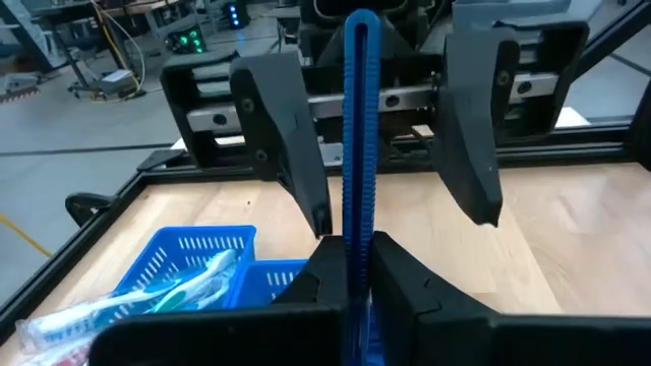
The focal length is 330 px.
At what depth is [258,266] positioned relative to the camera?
294 mm

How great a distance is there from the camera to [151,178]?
0.529 meters

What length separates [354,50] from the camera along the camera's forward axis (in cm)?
8.8

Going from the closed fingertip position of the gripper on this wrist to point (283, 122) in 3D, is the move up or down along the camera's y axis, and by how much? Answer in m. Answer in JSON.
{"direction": "up", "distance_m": 0.042}

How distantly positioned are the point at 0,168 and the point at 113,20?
6.974 ft

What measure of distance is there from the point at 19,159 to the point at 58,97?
1.834 meters

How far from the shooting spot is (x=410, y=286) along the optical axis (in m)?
0.069

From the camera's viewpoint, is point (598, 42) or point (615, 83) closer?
point (598, 42)

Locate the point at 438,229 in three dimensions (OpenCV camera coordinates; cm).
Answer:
(12.7, 4.9, 37.7)

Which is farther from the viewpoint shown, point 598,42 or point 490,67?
point 598,42

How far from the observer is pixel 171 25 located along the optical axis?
13.479 feet

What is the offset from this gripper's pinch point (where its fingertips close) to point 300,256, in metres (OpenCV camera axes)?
(-0.041, 0.060, 0.262)

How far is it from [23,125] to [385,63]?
4.713 meters

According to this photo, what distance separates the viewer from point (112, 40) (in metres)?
3.887

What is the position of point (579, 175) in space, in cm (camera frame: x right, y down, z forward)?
(32.3, -1.4, 41.9)

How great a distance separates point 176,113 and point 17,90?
5740 mm

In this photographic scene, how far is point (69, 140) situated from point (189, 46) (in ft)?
6.614

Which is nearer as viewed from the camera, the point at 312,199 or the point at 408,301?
the point at 408,301

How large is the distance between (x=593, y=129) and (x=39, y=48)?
578.8 centimetres

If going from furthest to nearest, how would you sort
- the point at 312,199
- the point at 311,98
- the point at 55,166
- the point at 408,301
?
the point at 55,166 > the point at 311,98 > the point at 312,199 > the point at 408,301

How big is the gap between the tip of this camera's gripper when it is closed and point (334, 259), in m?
0.028

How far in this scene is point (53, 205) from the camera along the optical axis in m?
2.140

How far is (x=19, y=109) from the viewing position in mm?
3973

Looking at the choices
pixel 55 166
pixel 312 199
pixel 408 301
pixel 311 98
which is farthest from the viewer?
pixel 55 166

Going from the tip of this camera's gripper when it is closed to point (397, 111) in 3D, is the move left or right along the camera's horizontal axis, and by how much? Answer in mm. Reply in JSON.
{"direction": "right", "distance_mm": 23}

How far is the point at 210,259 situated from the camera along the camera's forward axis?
0.330m

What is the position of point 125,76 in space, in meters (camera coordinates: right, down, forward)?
(-2.327, -1.258, 3.745)
